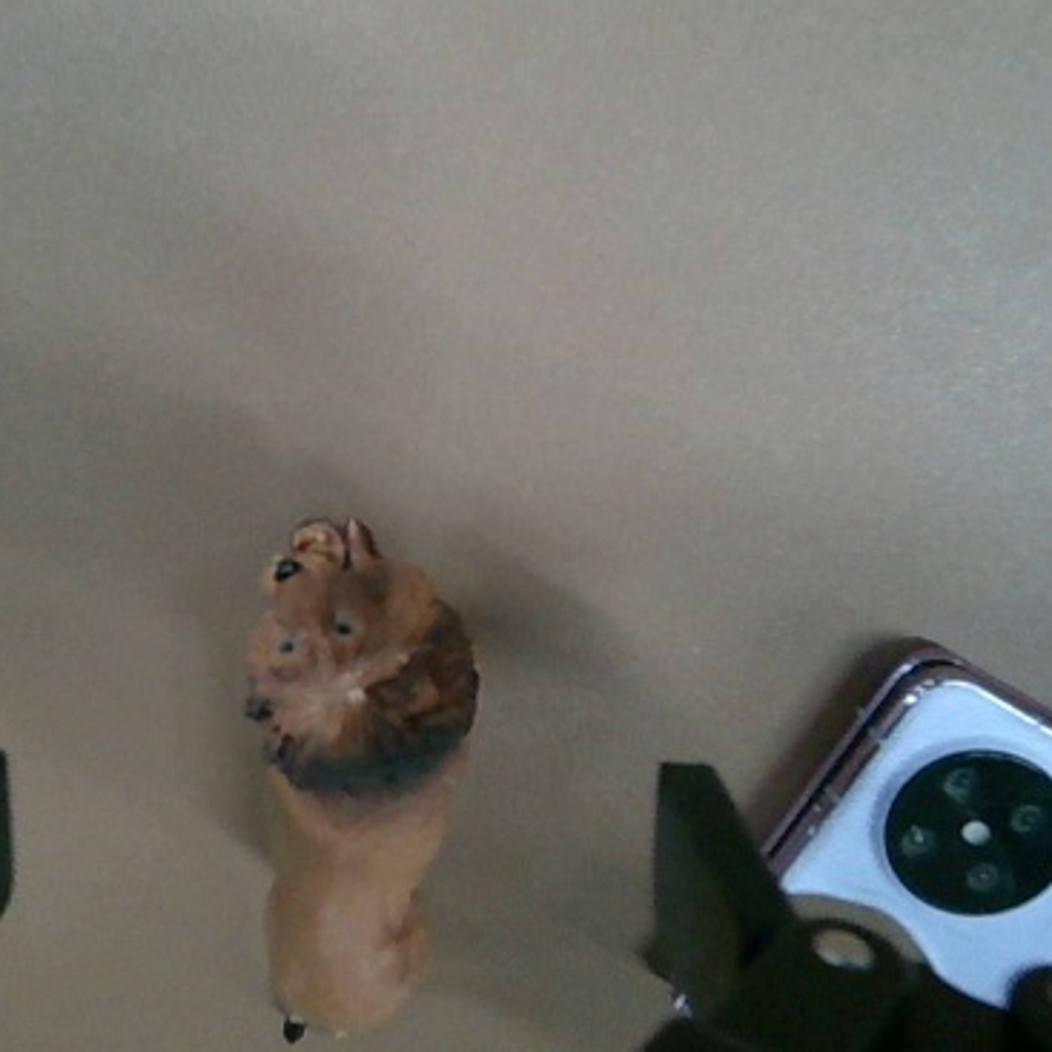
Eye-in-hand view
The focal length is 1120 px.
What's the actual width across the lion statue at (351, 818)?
0.027 m
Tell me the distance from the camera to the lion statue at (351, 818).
About 0.158 m.
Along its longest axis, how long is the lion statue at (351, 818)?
It's 0.084 m long.
